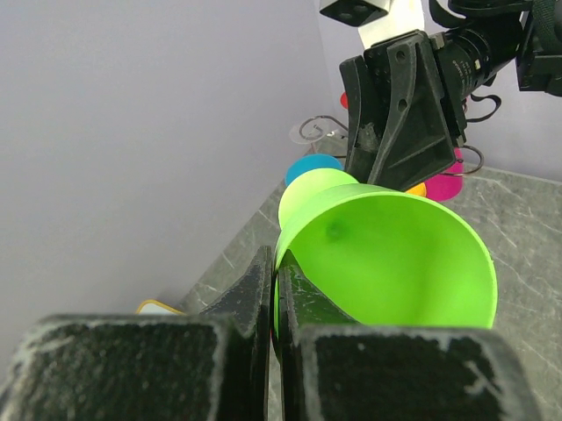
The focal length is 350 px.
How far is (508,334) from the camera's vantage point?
0.56m

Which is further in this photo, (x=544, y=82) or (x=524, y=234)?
(x=524, y=234)

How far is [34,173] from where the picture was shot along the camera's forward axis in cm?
48.3

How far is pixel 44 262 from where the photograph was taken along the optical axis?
1.742 feet

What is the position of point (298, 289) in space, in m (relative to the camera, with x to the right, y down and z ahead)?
(0.005, 0.021, 0.095)

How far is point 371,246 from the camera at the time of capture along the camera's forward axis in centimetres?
18.5

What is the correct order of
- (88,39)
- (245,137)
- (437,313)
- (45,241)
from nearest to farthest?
(437,313) < (88,39) < (45,241) < (245,137)

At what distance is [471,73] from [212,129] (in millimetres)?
533

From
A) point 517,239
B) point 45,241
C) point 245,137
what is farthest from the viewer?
point 245,137

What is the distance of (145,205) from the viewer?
64.3cm

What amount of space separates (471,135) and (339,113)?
362 mm

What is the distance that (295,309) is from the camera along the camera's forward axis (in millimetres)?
79

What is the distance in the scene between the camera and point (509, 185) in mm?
750

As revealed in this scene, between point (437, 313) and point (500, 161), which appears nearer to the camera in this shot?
point (437, 313)

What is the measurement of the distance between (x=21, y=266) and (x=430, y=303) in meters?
0.58

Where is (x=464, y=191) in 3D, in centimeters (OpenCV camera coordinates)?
(41.7, -4.8, 77.0)

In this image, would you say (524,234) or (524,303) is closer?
(524,303)

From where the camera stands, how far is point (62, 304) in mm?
577

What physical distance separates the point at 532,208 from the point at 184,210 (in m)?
0.72

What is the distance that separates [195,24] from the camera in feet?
1.98

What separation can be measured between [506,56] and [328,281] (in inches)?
9.91

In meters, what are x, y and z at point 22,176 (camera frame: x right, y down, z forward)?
(-0.358, -0.050, 0.473)

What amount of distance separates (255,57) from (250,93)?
0.07 meters
